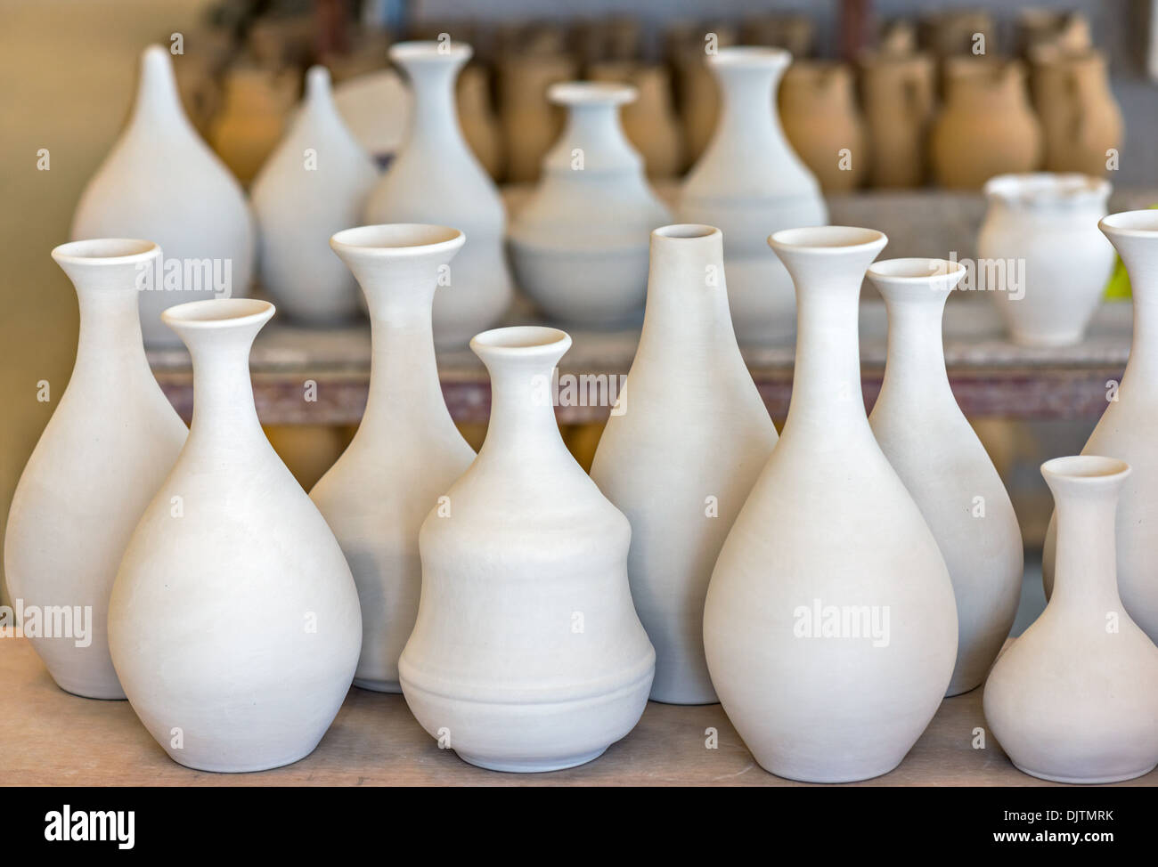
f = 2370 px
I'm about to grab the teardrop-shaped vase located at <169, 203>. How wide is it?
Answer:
Just about 0.13 meters.
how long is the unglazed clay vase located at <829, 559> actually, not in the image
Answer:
It's about 0.26 meters long.
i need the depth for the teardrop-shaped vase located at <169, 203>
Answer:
1.75 meters.
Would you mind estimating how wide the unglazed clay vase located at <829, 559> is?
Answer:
I'd say 0.10 meters.
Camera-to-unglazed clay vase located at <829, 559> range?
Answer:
Close to 1.10 meters.
